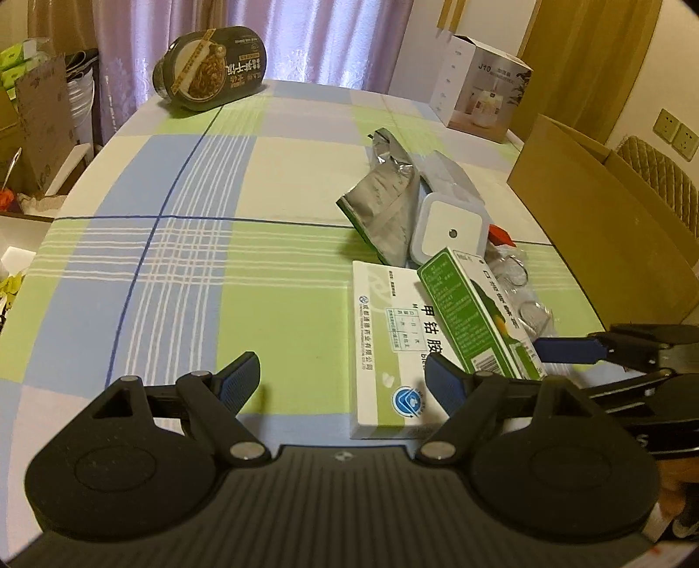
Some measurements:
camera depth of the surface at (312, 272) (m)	0.252
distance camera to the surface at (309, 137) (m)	0.405
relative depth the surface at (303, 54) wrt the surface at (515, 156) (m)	0.619
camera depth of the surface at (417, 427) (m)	0.160
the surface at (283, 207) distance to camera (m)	0.298
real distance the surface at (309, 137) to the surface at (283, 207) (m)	0.161
